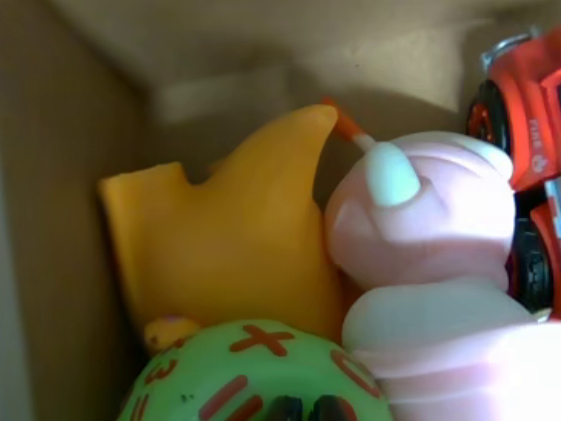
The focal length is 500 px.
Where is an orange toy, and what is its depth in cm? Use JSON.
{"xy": [219, 238], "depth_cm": 13.6}
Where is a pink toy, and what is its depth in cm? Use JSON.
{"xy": [487, 375], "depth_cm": 10.8}
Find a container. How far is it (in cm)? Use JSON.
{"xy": [232, 43], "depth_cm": 16.9}
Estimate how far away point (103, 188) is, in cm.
13.4
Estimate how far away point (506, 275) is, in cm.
13.4
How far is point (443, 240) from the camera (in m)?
0.13
